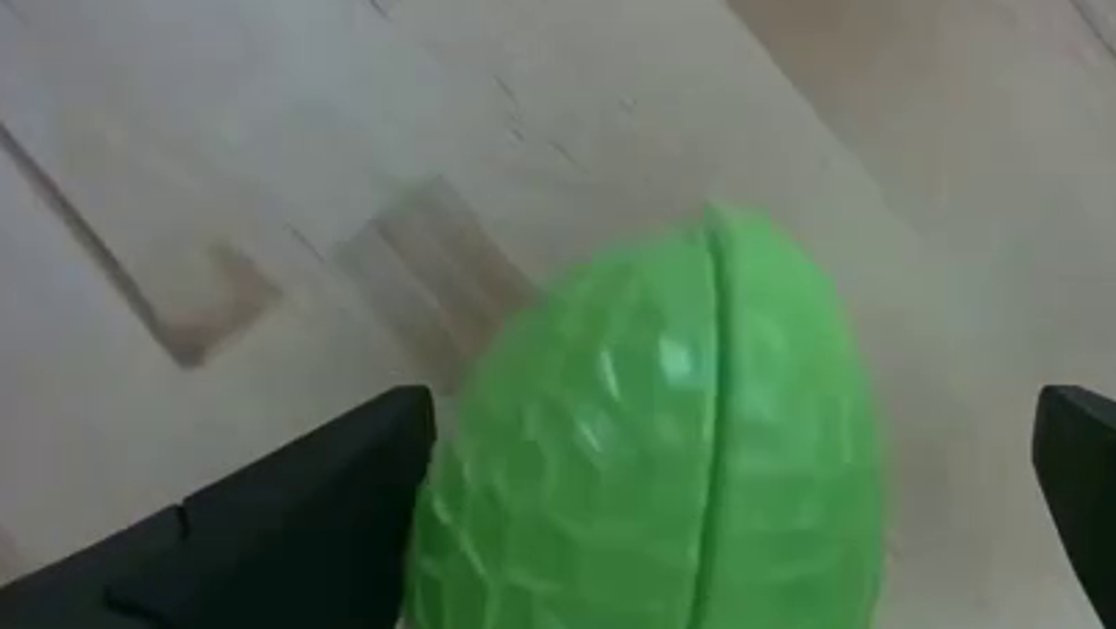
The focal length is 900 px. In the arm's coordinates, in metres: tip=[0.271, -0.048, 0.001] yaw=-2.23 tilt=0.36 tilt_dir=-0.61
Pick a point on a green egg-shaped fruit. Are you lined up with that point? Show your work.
Green egg-shaped fruit: pixel (646, 555)
Spot straight below the gripper: (764, 423)
Gap right in the image ≈ -0.012 m
Gap up in the image ≈ -0.006 m
Image right, in the arm's axes = (cos(yaw), sin(yaw)) = (cos(-2.23), sin(-2.23)) = (-0.612, -0.790)
Image up, in the arm's axes = (-sin(yaw), cos(yaw)) = (0.790, -0.612)
Move = gap right × image right + gap up × image up = -0.012 × (-0.612, -0.790) + (-0.006) × (0.790, -0.612) = (0.003, 0.013) m
Goal = tip + move = (0.271, -0.048) + (0.003, 0.013) = (0.274, -0.035) m
Length of the move = √(0.003² + 0.013²) = 0.013 m
Lined up (within 0.02 m)? 0.013 < 0.02, so yes
